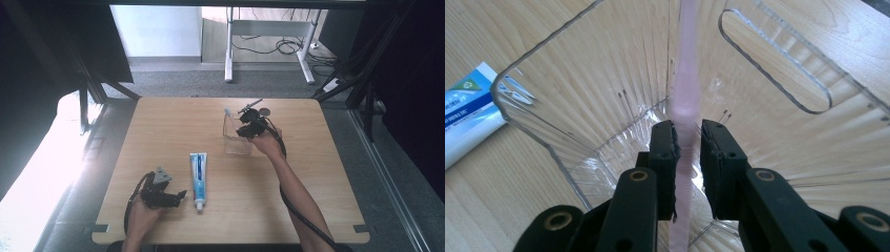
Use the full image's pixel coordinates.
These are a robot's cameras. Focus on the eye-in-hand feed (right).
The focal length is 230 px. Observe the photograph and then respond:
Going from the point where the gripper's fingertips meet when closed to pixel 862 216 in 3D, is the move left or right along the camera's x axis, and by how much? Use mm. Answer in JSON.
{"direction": "right", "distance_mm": 39}

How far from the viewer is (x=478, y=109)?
0.560 feet

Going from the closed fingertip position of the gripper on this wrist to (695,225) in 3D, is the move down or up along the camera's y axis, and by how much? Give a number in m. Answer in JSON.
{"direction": "down", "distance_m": 0.064}

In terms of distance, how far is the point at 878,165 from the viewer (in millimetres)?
176

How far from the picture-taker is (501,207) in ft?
0.535

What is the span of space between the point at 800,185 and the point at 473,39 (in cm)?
30.7

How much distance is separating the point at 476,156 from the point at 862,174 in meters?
0.297

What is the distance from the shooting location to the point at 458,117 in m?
0.165

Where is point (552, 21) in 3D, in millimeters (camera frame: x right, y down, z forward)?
(-109, -100, 217)

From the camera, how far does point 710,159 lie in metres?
0.084

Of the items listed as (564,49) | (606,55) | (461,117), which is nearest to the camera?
(564,49)

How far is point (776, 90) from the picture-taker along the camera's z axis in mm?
196

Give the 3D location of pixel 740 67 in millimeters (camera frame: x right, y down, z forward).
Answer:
(65, -52, 203)

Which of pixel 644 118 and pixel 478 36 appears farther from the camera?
pixel 478 36

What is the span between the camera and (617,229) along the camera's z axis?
0.165ft

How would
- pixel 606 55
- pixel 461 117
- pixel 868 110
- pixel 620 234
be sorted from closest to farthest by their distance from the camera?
pixel 620 234
pixel 606 55
pixel 461 117
pixel 868 110

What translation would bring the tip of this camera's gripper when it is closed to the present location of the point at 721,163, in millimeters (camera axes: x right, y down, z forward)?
(9, 6, -38)

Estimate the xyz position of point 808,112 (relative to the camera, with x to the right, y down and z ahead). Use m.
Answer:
(0.119, -0.011, 0.190)

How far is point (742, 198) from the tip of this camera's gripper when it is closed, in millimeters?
45

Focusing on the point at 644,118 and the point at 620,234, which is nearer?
the point at 620,234

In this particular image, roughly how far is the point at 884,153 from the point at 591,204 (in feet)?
0.753

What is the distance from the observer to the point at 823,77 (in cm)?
20.1

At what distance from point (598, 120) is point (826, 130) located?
18.0 centimetres

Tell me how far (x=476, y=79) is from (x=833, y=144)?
29.2 cm

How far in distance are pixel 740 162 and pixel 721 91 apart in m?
0.131

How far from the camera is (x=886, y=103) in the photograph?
7.64 inches

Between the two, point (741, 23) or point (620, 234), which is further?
point (741, 23)
